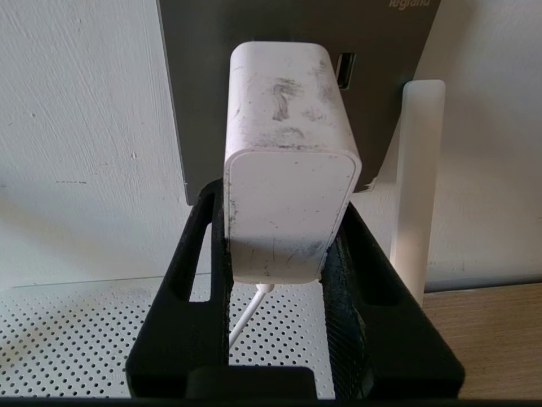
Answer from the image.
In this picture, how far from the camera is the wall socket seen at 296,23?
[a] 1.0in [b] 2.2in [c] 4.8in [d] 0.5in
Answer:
[c] 4.8in
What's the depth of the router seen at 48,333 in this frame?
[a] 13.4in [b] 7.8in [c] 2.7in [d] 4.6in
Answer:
[b] 7.8in
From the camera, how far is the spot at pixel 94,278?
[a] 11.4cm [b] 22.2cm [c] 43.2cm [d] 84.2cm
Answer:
[b] 22.2cm
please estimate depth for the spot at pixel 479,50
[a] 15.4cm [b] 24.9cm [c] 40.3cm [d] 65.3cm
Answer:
[a] 15.4cm
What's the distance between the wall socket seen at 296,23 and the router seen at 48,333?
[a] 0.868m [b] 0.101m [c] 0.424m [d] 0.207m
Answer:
[d] 0.207m
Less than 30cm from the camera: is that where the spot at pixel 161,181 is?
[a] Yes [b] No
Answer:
[a] Yes
